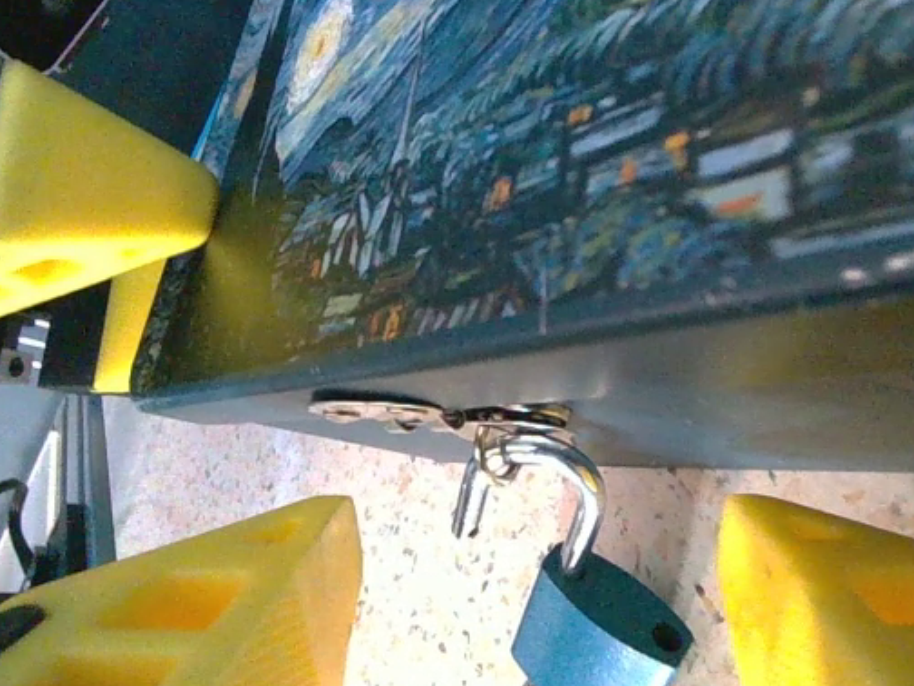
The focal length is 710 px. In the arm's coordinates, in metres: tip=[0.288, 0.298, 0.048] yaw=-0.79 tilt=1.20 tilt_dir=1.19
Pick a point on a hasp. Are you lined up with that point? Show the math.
Hasp: at (434, 409)
Going straight down, the gripper lands at: (590, 541)
Offset right in the picture ~ 0.007 m, ignoring height (the point only appears left of the landing spot because of the viewpoint)
Offset up in the picture ~ 0.009 m
Picture right, in the arm's axes = (cos(yaw), sin(yaw)) = (cos(-0.79), sin(-0.79)) = (0.704, -0.710)
Picture up, in the arm's axes = (-sin(yaw), cos(yaw)) = (0.710, 0.704)
Move = offset right * picture right + offset up * picture up = 0.007 * (0.704, -0.710) + 0.009 * (0.710, 0.704) = (0.011, 0.001) m
Target = tip + move = (0.288, 0.298) + (0.011, 0.001) = (0.299, 0.299) m
Distance to move = sqrt(0.011**2 + 0.001**2) = 0.011 m
Lined up (within 0.02 m)? 0.011 < 0.02, so yes
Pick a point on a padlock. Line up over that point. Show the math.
Padlock: at (601, 630)
Going straight down, the gripper lands at: (590, 541)
Offset right in the picture ~ -0.003 m
Offset up in the picture ~ -0.011 m
Picture right, in the arm's axes = (cos(yaw), sin(yaw)) = (cos(-0.79), sin(-0.79)) = (0.704, -0.710)
Picture up, in the arm's axes = (-sin(yaw), cos(yaw)) = (0.710, 0.704)
Move = offset right * picture right + offset up * picture up = -0.003 * (0.704, -0.710) + (-0.011) * (0.710, 0.704) = (-0.010, -0.006) m
Target = tip + move = (0.288, 0.298) + (-0.010, -0.006) = (0.278, 0.292) m
Distance to move = sqrt((-0.010)**2 + (-0.006)**2) = 0.012 m
Already lined up (within 0.02 m)? 0.012 < 0.02, so yes
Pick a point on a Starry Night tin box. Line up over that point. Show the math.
Starry Night tin box: at (671, 58)
Going straight down, the gripper lands at: (590, 541)
Offset right in the picture ~ 0.053 m
Offset up in the picture ~ 0.018 m
Picture right, in the arm's axes = (cos(yaw), sin(yaw)) = (cos(-0.79), sin(-0.79)) = (0.704, -0.710)
Picture up, in the arm's axes = (-sin(yaw), cos(yaw)) = (0.710, 0.704)
Move = offset right * picture right + offset up * picture up = 0.053 * (0.704, -0.710) + 0.018 * (0.710, 0.704) = (0.050, -0.025) m
Target = tip + move = (0.288, 0.298) + (0.050, -0.025) = (0.338, 0.273) m
Distance to move = sqrt(0.050**2 + (-0.025)**2) = 0.056 m
Already lined up (within 0.02 m)? 0.056 >= 0.02, so no
